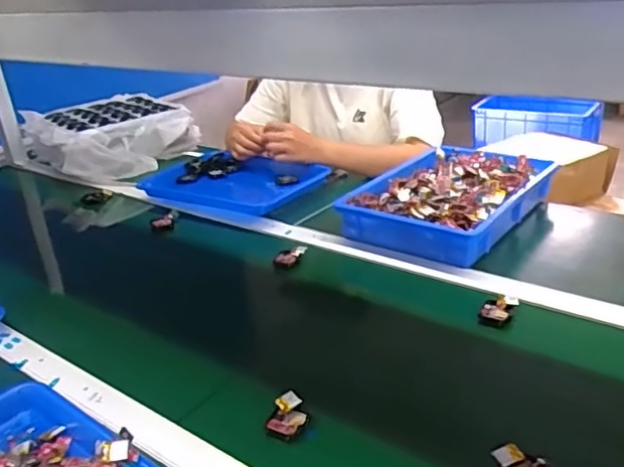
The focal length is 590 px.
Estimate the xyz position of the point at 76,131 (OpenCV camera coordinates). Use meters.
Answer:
(-0.514, -0.224, 1.299)

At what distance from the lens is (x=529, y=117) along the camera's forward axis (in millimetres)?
2629

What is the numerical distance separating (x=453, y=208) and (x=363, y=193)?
15.4cm

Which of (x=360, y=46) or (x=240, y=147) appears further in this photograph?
(x=240, y=147)

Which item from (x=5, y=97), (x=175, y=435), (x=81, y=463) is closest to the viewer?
(x=81, y=463)

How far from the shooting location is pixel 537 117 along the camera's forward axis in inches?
102.21

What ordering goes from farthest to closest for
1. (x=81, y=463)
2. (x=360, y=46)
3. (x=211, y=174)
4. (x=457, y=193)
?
(x=211, y=174), (x=457, y=193), (x=81, y=463), (x=360, y=46)

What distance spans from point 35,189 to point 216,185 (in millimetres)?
525

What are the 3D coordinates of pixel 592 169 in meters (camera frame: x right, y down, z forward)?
(1.071, -0.244, 2.268)

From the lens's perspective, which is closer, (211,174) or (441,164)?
(441,164)

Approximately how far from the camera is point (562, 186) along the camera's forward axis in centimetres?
228.2

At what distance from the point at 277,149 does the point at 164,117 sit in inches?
13.68

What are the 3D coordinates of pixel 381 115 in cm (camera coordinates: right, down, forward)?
(14.6, -24.7, 123.9)

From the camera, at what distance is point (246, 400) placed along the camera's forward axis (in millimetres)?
600

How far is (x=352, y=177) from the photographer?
3.990ft

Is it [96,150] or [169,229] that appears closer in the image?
[169,229]

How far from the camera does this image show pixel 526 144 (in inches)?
94.73

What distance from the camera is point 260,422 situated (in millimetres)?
582

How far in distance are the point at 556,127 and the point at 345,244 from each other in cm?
193.7

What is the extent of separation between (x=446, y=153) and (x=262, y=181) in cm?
41.1

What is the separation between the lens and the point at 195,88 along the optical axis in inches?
99.24

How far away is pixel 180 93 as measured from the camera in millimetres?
2431

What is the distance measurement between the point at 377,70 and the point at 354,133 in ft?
3.037
